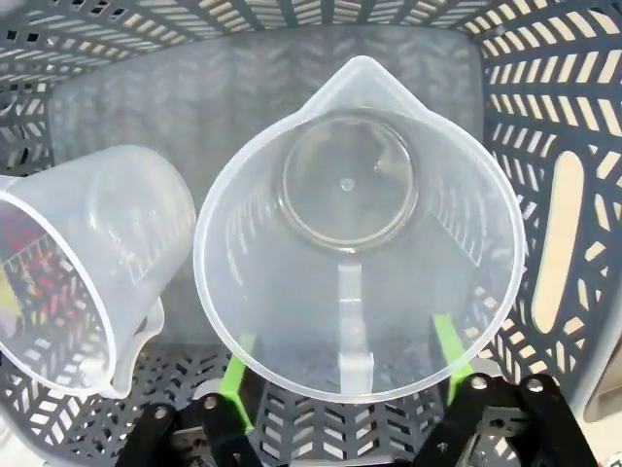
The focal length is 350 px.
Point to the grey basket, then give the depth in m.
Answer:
(573, 108), 0.103 m

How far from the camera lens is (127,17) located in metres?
0.101

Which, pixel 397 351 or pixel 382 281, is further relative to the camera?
pixel 382 281

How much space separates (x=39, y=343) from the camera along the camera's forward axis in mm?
129

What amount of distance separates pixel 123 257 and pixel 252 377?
66mm

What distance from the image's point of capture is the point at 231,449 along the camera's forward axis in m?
0.086

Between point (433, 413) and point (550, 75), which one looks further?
point (433, 413)

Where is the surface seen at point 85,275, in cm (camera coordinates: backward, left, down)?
(-9.6, 7.3, 1.2)

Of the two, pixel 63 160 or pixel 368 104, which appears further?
pixel 63 160

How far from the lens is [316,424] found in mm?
180

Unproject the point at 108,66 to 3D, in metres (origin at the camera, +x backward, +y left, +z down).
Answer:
(-0.170, 0.124, -0.104)

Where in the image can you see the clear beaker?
(355, 195)

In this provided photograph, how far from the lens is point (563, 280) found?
227 mm

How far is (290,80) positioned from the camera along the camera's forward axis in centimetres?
17.7

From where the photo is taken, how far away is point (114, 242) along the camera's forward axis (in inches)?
4.58

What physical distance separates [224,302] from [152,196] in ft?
0.270

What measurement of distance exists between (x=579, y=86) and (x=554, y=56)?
0.019 m

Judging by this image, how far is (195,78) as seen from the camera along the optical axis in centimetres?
17.5

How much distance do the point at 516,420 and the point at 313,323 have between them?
85 mm
